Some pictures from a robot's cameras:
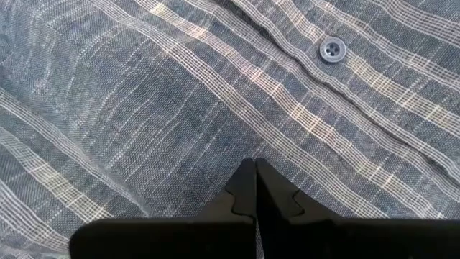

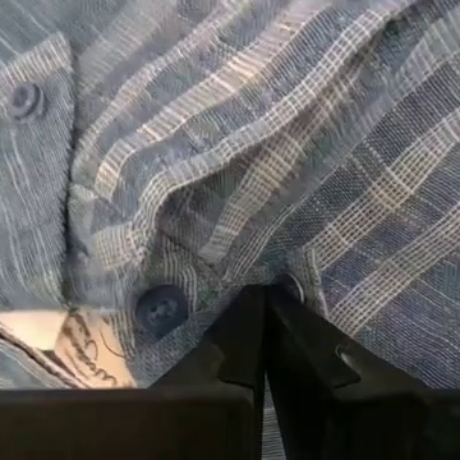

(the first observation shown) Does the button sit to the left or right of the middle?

right

